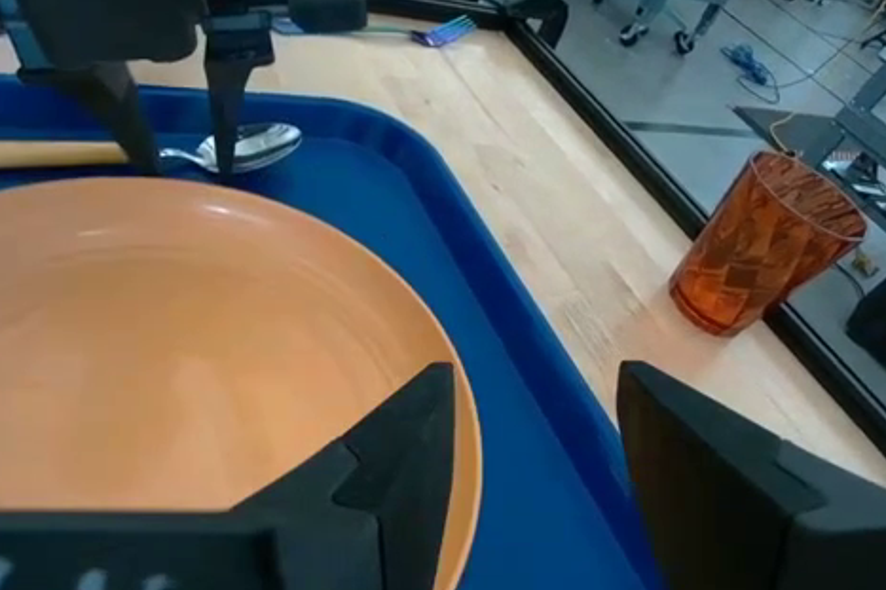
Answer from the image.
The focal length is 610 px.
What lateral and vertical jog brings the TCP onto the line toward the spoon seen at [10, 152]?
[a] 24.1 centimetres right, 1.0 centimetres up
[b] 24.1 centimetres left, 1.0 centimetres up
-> b
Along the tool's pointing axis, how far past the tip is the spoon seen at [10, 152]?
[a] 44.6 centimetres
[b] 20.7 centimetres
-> b
